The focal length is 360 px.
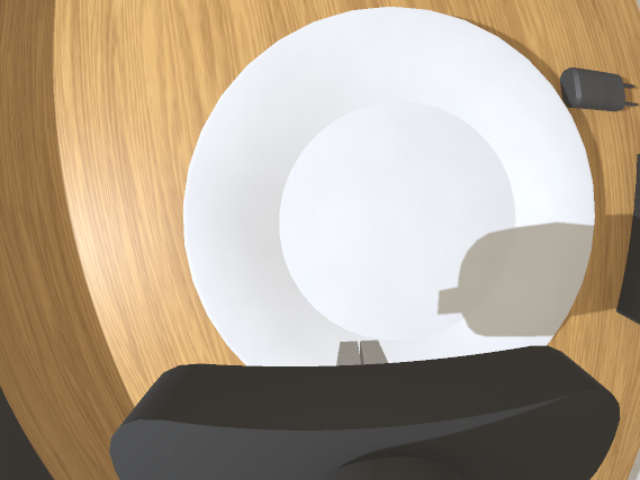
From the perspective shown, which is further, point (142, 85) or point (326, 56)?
point (142, 85)

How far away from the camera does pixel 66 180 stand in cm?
20.0

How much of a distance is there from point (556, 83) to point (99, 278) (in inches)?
12.75

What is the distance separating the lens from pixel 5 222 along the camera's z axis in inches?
8.27

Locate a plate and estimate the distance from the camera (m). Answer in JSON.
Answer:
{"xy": [388, 196], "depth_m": 0.187}

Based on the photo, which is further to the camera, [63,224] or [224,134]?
[63,224]

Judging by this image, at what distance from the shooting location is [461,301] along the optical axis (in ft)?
0.638

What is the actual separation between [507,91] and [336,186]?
10.9cm

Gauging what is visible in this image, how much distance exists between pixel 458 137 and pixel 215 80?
0.141 meters

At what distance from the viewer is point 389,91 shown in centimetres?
17.5

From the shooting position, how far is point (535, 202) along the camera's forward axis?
17.8cm

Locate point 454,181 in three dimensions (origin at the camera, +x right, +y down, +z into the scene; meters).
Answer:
(0.074, -0.032, 0.183)

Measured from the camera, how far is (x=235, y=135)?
17.5 centimetres

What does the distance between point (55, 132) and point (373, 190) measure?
22.2cm

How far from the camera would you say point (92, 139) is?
194 mm

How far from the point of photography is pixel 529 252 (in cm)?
18.3

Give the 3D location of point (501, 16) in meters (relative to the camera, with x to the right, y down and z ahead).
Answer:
(0.109, -0.136, 0.166)

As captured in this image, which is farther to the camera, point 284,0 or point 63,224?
point 63,224

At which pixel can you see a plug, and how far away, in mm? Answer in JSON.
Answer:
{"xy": [594, 90], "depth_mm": 152}
